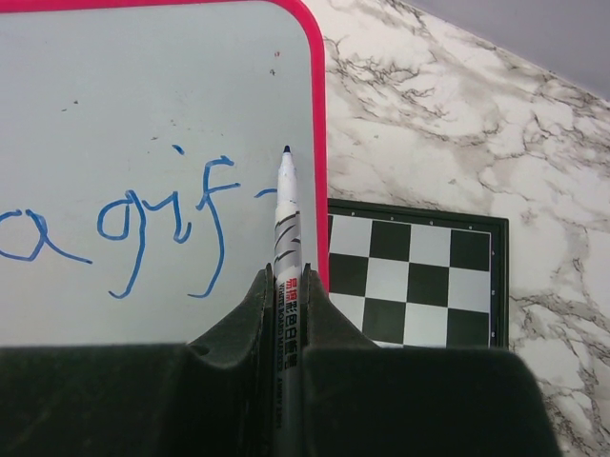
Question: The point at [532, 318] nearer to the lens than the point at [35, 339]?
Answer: No.

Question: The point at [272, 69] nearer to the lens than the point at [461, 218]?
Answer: Yes.

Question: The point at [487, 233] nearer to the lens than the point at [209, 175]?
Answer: No.

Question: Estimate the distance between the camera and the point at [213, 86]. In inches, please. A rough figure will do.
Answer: 6

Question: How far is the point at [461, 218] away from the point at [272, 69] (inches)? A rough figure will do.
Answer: 10

